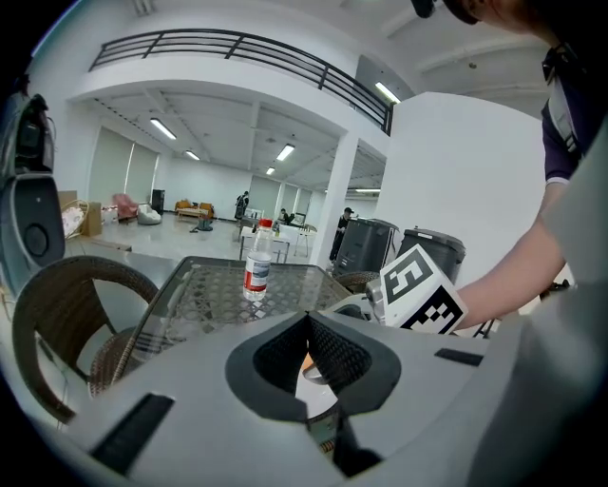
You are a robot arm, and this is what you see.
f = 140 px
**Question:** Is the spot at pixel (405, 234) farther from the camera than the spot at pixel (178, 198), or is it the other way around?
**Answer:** Looking at the spot at pixel (405, 234) and the spot at pixel (178, 198), the one further back is the spot at pixel (178, 198).

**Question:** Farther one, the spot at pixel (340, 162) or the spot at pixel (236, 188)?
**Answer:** Between the spot at pixel (340, 162) and the spot at pixel (236, 188), the more distant from the lens is the spot at pixel (236, 188).

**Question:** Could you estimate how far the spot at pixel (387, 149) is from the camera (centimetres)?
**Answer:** The camera depth at the spot at pixel (387, 149) is 211 cm.

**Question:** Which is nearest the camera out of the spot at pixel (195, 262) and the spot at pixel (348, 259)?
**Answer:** The nearer to the camera, of the spot at pixel (195, 262) and the spot at pixel (348, 259), is the spot at pixel (195, 262).

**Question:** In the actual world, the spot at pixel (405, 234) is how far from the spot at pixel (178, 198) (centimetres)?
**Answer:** As the crow flies, the spot at pixel (405, 234) to the spot at pixel (178, 198) is 738 cm.

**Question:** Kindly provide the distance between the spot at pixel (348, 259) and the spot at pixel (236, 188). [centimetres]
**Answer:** Going straight from the spot at pixel (348, 259) to the spot at pixel (236, 188) covers 565 cm.

